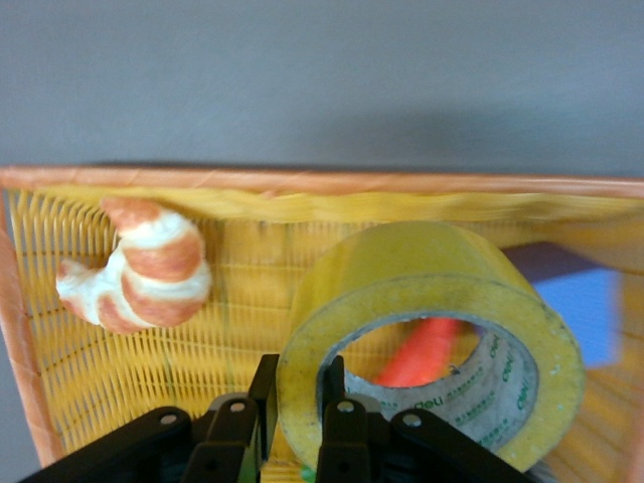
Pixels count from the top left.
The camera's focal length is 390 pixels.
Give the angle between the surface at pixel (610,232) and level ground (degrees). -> 58
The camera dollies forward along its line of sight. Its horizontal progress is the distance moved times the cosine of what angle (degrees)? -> 75
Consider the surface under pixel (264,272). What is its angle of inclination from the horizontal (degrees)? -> 1
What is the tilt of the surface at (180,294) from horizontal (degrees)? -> 40
